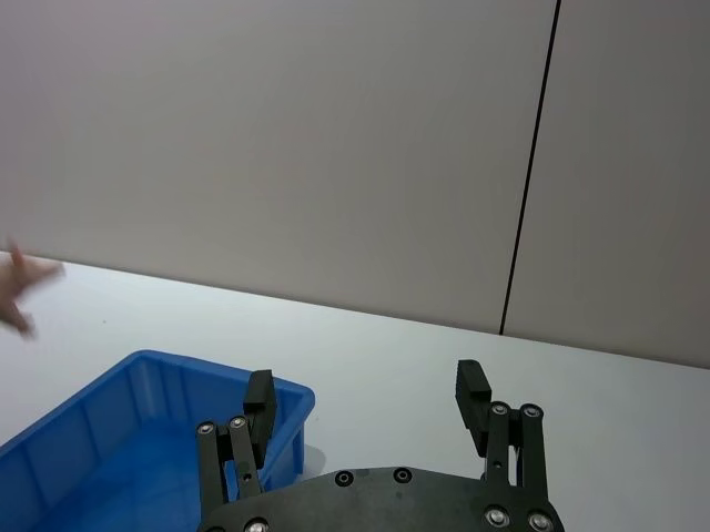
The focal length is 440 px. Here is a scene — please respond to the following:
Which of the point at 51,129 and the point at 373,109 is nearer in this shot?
the point at 373,109

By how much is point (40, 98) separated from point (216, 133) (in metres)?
0.300

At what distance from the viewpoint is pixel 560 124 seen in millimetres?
466

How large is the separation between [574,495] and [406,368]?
203 mm

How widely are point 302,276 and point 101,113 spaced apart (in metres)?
0.376

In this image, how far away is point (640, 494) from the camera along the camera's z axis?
35.0 centimetres

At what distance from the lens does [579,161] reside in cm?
47.4

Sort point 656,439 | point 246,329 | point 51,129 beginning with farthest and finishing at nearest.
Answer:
1. point 51,129
2. point 246,329
3. point 656,439

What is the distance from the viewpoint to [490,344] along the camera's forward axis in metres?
0.549

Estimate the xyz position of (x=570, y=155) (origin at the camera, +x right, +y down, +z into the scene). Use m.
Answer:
(0.238, -0.122, 0.474)

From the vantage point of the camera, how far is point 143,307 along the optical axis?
616mm

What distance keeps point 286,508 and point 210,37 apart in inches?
22.80

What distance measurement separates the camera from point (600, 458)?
384 mm

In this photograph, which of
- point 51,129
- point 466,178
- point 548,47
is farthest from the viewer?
point 51,129

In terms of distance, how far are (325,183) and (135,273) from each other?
0.379 m

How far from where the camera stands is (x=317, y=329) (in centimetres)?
57.4

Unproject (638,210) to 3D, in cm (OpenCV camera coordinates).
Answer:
(31.2, -6.2, 47.4)

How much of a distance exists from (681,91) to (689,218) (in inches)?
5.20

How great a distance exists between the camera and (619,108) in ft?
1.458

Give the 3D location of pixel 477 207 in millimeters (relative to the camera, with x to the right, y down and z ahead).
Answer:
(150, -71, 526)

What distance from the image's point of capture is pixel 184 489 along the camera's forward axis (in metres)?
0.342

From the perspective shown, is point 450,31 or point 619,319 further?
point 619,319

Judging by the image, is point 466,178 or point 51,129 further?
point 51,129
